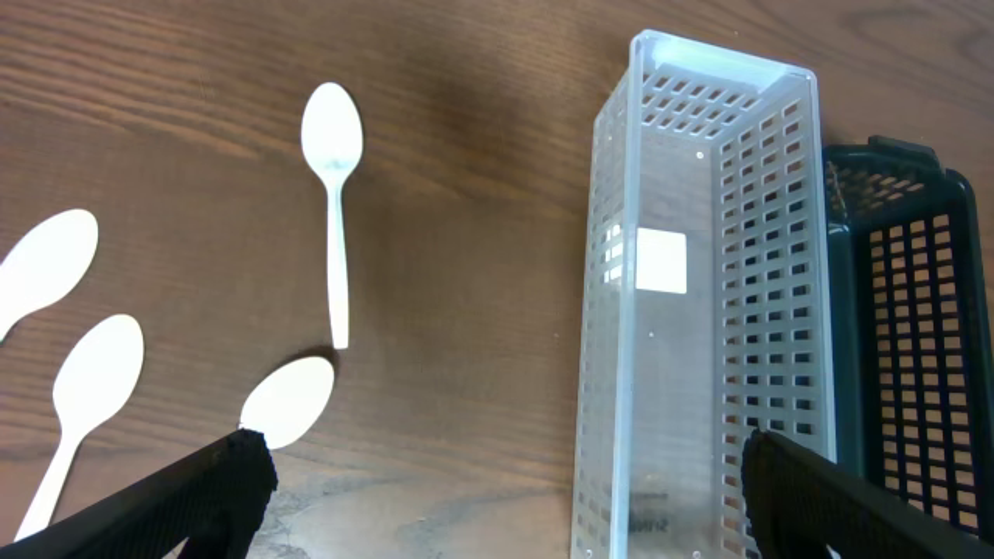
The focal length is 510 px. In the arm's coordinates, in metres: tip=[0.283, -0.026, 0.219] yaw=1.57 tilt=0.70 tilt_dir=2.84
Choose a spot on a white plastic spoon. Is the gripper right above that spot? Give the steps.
White plastic spoon: pixel (47, 263)
Going straight down, the gripper lands at: (408, 407)
Offset right in the image ≈ -0.205 m
Offset up in the image ≈ 0.079 m
Image right, in the arm's axes = (cos(yaw), sin(yaw)) = (cos(1.57), sin(1.57)) = (0.001, 1.000)
Image up, in the arm's axes = (-sin(yaw), cos(yaw)) = (-1.000, 0.001)
Move = offset right × image right + offset up × image up = -0.205 × (0.001, 1.000) + 0.079 × (-1.000, 0.001) = (-0.079, -0.205) m
Target = tip + move = (0.283, -0.026) + (-0.079, -0.205) = (0.204, -0.231) m
Distance to move = √((-0.079)² + (-0.205)²) = 0.220 m
Lined up (within 0.02 m)? 0.220 ≥ 0.02, so no
